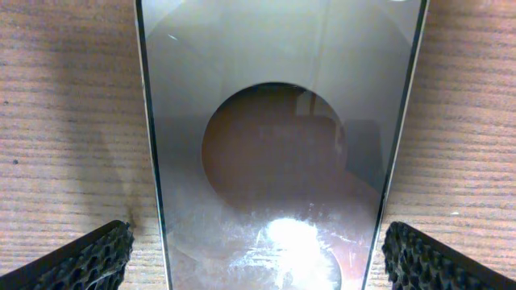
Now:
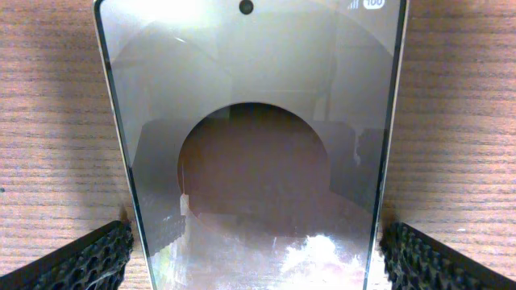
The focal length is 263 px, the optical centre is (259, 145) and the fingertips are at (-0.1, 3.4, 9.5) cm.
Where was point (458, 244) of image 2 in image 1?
[451, 227]
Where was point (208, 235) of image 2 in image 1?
[226, 211]
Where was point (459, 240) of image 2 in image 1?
[453, 223]
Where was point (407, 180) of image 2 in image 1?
[410, 164]
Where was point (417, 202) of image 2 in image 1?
[417, 186]
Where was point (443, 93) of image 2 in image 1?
[447, 85]
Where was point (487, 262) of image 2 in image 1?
[475, 243]
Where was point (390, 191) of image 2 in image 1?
[397, 174]
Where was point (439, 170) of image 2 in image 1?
[439, 156]
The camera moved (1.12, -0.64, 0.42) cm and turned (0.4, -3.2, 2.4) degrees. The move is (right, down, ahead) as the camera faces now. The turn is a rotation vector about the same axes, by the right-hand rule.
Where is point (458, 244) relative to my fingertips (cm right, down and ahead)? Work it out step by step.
In image 1: (451, 227)
Lens distortion: small
With the camera's turn undone = (451, 227) rotated by (-0.4, 3.2, -2.4) degrees = (478, 224)
Parallax in x = 478 - 458 = 20 px
Pixels from centre = 478 - 259 = 219 px
Depth = (focal length * move right - pixels from centre * move ahead) / parallax = (263 * 1.12 - 219 * 0.42) / 20 = (294.56 - 91.98) / 20 = 202.58 / 20 = 10.1 cm
Right of the camera = (x - centre x) * depth / focal length = (458 - 259) * 10.1 / 263 = 7.6 cm
Down from the camera = (y - centre y) * depth / focal length = (244 - 145) * 10.1 / 263 = 3.8 cm
From the fingertips = (right, down, depth) - fingertips = (7.6, 3.8, 10.1) - (-0.1, 3.4, 9.5) = (7.7, 0.4, 0.6) cm
Would closing now pinch that exact spot? no
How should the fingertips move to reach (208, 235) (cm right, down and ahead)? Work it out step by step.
In image 1: (226, 211)
Lens distortion: small
With the camera's turn undone = (226, 211) rotated by (-0.4, 3.2, -2.4) degrees = (244, 214)
Parallax in x = 244 - 208 = 36 px
Pixels from centre = 244 - 259 = -15 px
Depth = (focal length * move right - pixels from centre * move ahead) / parallax = (263 * 1.12 - (-15) * 0.42) / 36 = (294.56 - (-6.3)) / 36 = 300.86 / 36 = 8.4 cm
Right of the camera = (x - centre x) * depth / focal length = (208 - 259) * 8.4 / 263 = -1.6 cm
Down from the camera = (y - centre y) * depth / focal length = (235 - 145) * 8.4 / 263 = 2.9 cm
From the fingertips = (right, down, depth) - fingertips = (-1.6, 2.9, 8.4) - (-0.1, 3.4, 9.5) = (-1.5, -0.5, -1.1) cm
Would closing now pinch that exact spot? yes
